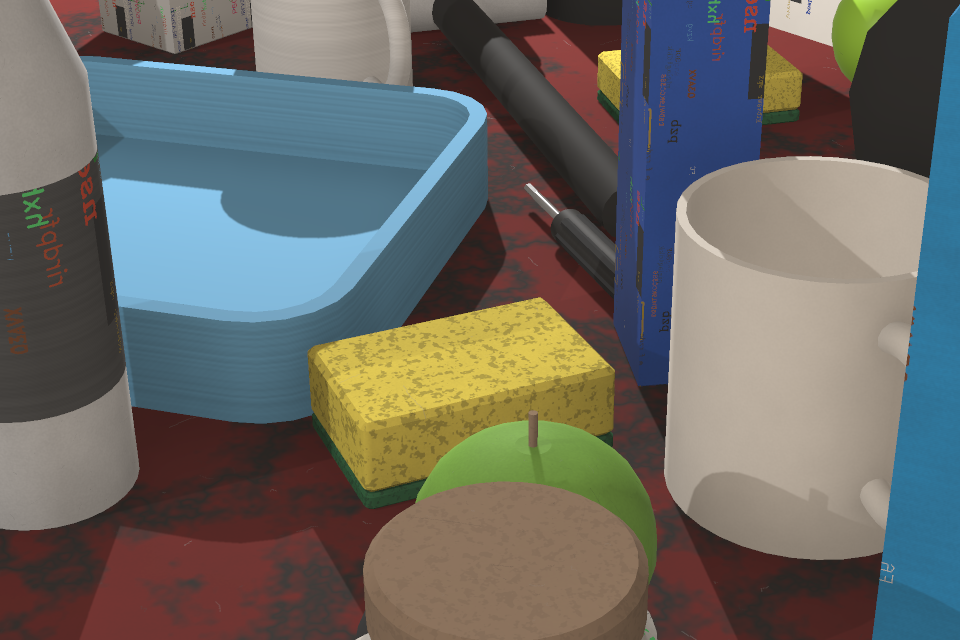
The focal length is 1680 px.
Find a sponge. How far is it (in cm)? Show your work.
Pixel: (450, 391)
Edges: (317, 432), (613, 369)
Size in pixels = sqrt((613 - 317)**2 + (432 - 369)**2) = 303 px
True size ~ 10.3 cm
Depth = focal length * true size / size in pixels = 1680 * 10.3 / 303 = 57.1 cm
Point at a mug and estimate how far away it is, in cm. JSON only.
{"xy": [792, 351], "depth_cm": 47.9}
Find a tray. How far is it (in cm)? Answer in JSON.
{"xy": [271, 222], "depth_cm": 72.1}
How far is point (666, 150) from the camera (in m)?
0.56
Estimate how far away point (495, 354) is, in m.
0.56
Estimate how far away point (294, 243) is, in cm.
70.3
